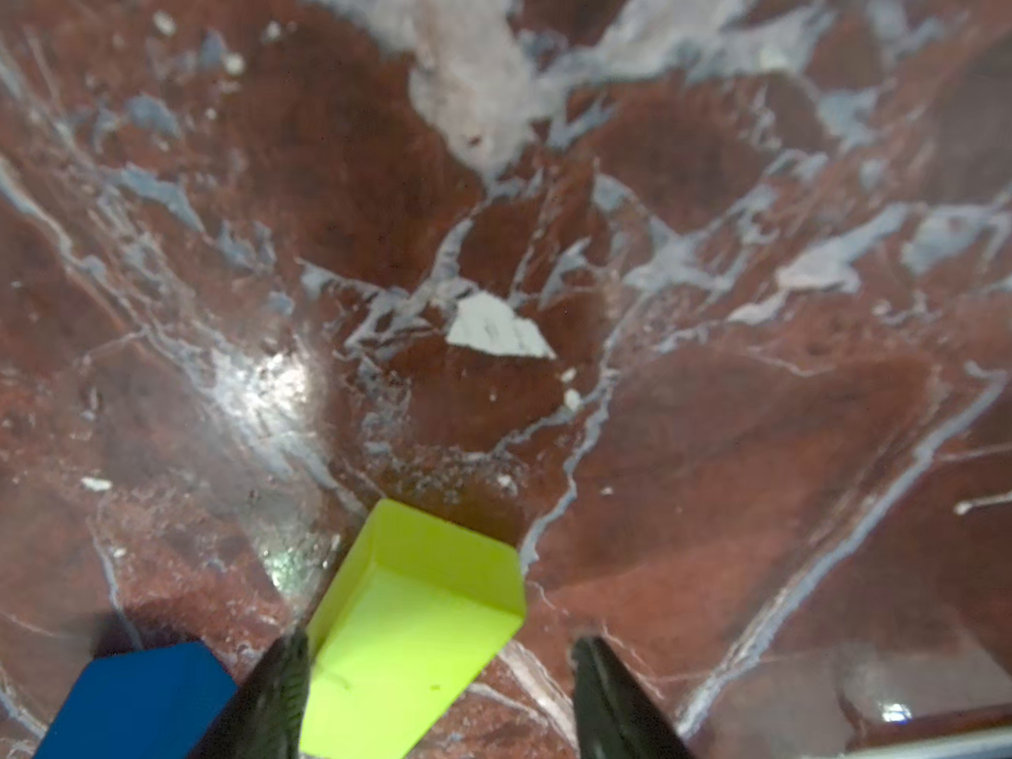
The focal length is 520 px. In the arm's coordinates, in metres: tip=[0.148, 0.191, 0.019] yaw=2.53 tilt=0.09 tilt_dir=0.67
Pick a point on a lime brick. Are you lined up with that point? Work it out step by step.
Lime brick: pixel (416, 634)
Where the gripper would land: (442, 654)
Error right in the image ≈ -0.005 m
Error up in the image ≈ 0.007 m
Image right, in the arm's axes = (cos(yaw), sin(yaw)) = (cos(2.53), sin(2.53)) = (-0.819, 0.574)
Image up, in the arm's axes = (-sin(yaw), cos(yaw)) = (-0.574, -0.819)
Move = error right · image right + error up · image up = -0.005 · (-0.819, 0.574) + 0.007 · (-0.574, -0.819) = (0.000, -0.009) m
Goal = tip + move = (0.148, 0.191) + (0.000, -0.009) = (0.148, 0.182) m
Distance to move = √(0.000² + (-0.009)²) = 0.009 m
Lined up (within 0.02 m)? 0.009 < 0.02, so yes
